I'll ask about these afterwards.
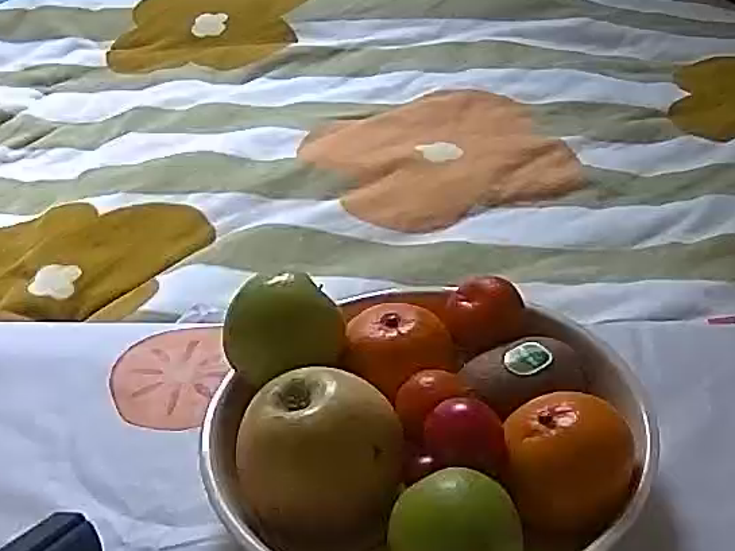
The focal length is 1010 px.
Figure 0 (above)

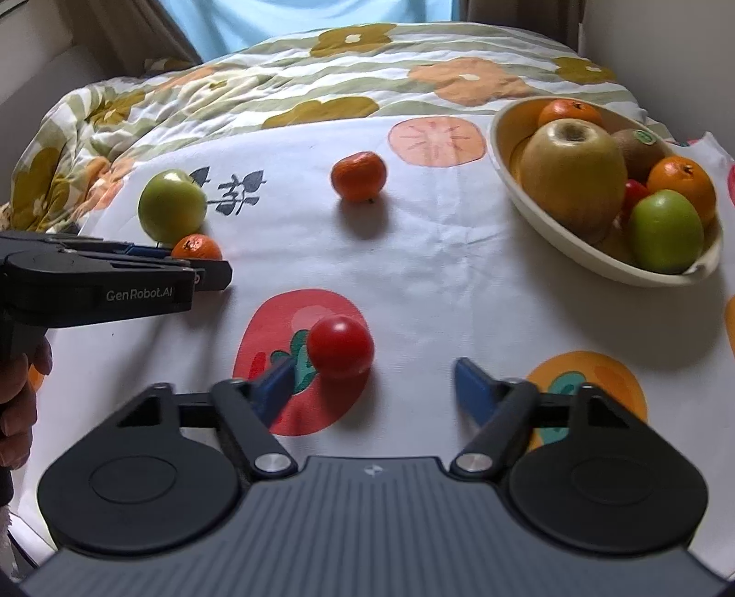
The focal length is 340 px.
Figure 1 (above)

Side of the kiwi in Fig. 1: right.
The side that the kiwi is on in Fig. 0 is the right.
